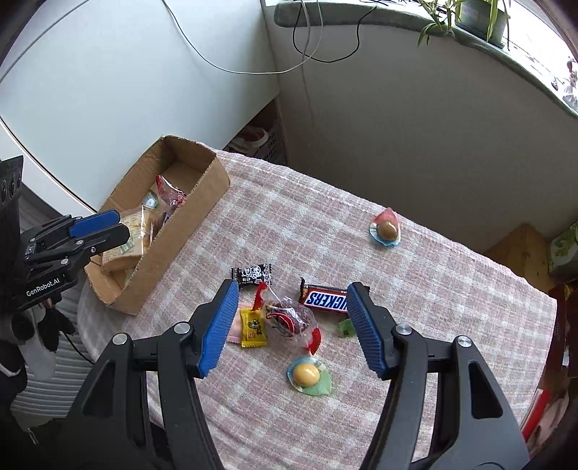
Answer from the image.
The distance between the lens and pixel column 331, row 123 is 63.3cm.
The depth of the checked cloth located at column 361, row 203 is 28.7cm.
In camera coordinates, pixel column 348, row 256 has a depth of 25.5cm.
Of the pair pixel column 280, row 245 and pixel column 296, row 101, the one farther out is pixel column 296, row 101.
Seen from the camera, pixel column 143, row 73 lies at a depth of 26.4cm.
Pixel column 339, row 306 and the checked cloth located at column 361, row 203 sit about 14.2cm from each other.
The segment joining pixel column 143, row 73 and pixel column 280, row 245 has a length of 39.7cm.
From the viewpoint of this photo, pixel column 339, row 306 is 21.4cm away.
